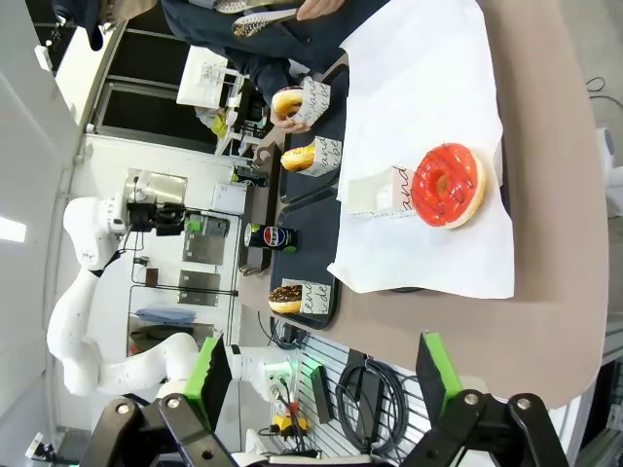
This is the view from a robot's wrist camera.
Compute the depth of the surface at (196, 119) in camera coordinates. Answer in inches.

142.1 in

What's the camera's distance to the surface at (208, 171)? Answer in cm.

362.3 cm

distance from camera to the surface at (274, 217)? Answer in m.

0.974 m

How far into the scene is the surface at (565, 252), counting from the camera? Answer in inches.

9.8 in

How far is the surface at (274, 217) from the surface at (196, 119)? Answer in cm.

315.9 cm

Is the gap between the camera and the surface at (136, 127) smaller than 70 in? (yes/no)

No

